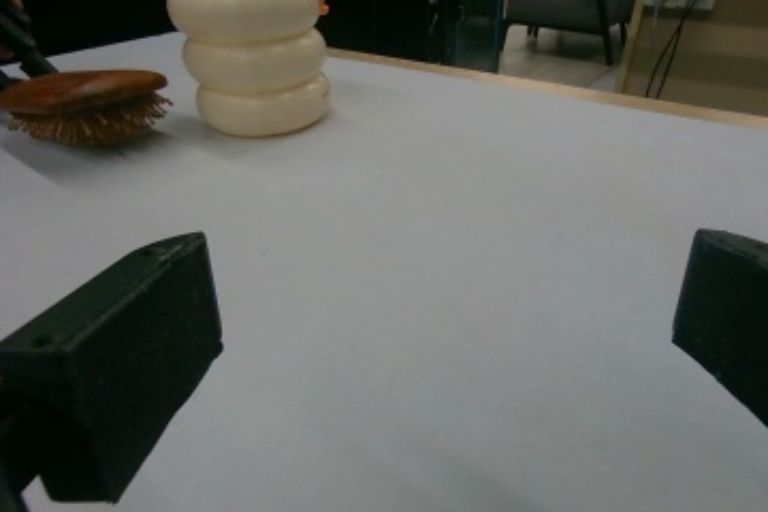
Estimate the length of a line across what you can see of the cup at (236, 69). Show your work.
Physical size ≈ 9.3 cm
Endpoints: (188, 69), (321, 69)
Apparent size = 321 - 188 = 133 px
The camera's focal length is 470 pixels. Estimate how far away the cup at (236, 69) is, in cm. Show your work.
Distance = focal length · physical size / apparent size = 470 · 9.3 / 133 = 32.9 cm
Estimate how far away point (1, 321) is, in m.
0.19
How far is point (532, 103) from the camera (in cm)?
39.8
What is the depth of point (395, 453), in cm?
14.3
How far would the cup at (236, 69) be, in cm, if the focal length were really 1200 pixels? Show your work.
Distance = focal length · physical size / apparent size = 1200 · 9.3 / 133 = 83.9 cm
